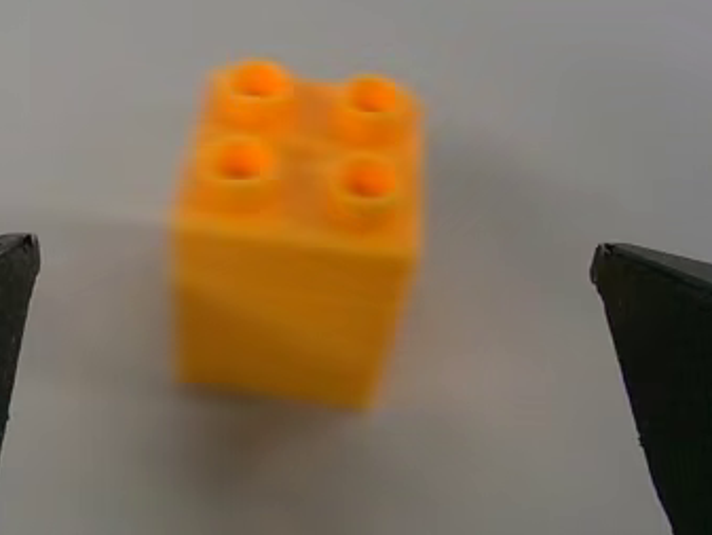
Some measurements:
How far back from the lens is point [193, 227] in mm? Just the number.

110

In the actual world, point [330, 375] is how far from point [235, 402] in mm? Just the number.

16

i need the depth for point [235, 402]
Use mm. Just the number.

130

